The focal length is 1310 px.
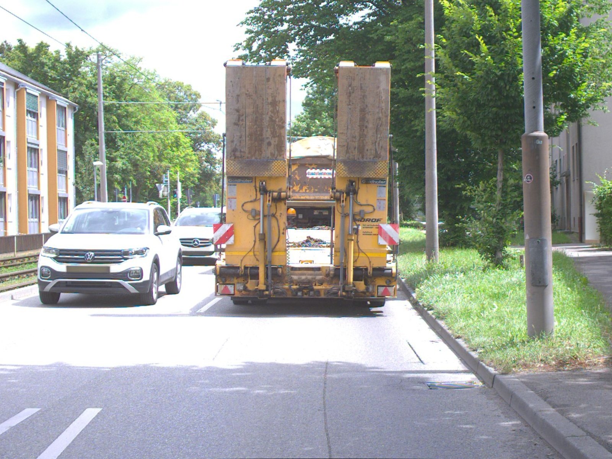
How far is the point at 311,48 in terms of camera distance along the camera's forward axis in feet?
127

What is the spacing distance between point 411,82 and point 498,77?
59.8 ft

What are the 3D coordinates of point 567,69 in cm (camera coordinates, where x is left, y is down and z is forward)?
(-485, -295, 2422)

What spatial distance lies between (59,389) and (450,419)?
131 inches

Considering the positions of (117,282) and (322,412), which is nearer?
(322,412)

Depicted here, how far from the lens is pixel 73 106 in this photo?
76.3m

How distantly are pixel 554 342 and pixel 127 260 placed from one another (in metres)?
9.03

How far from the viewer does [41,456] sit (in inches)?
315

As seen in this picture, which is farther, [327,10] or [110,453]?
[327,10]

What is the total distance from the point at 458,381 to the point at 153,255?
28.9ft

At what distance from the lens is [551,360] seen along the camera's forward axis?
11.2m

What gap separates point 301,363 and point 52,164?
195ft

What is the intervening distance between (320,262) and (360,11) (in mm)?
24559

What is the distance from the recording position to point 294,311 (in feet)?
62.5

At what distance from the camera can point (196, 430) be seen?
29.1 ft

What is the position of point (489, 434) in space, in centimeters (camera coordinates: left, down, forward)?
(-125, 138, 889)

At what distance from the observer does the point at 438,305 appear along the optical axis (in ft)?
58.4

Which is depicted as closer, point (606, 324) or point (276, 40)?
point (606, 324)

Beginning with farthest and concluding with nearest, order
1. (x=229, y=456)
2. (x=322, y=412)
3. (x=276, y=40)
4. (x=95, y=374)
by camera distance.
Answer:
(x=276, y=40) > (x=95, y=374) > (x=322, y=412) > (x=229, y=456)

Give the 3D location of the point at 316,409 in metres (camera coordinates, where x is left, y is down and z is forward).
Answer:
(-0.08, 1.35, 9.87)

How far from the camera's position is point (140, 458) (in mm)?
8001

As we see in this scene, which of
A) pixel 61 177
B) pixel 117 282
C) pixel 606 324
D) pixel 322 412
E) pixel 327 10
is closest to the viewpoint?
pixel 322 412

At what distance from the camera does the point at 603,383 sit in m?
10.4
